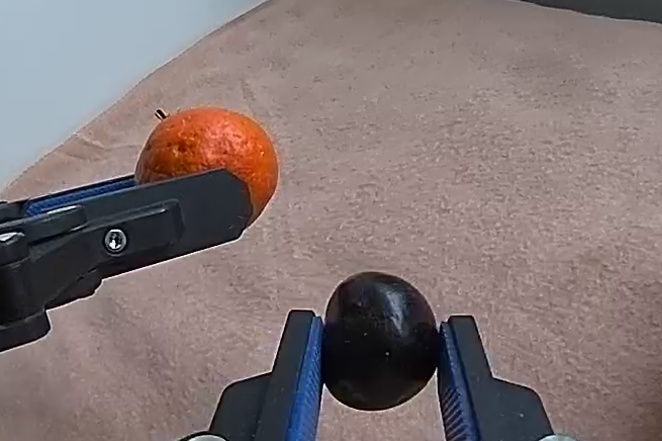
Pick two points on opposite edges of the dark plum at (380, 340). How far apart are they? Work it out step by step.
Physical span ≈ 2.8 cm
Edges: (380, 272), (380, 411)
Apparent span = 411 − 272 = 139 px
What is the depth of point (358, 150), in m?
0.31
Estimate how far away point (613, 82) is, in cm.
29.2
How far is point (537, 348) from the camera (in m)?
0.20
